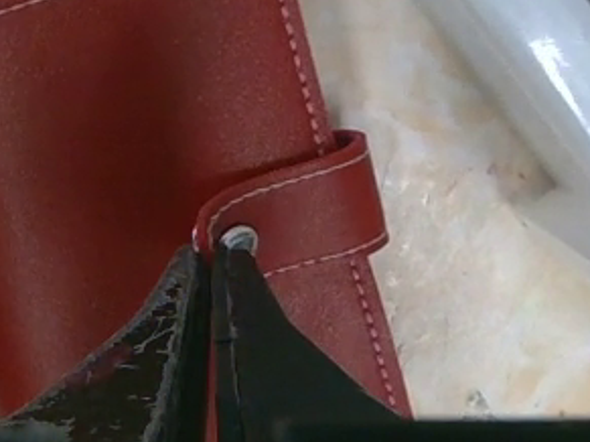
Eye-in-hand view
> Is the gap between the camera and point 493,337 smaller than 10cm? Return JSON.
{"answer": false}
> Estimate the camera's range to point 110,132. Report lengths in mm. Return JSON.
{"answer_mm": 153}
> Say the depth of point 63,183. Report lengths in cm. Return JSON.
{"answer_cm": 15.4}
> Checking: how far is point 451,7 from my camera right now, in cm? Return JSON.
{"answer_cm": 16.7}
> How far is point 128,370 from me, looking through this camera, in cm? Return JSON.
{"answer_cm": 9.2}
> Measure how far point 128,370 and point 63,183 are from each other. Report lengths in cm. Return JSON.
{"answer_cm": 7.0}
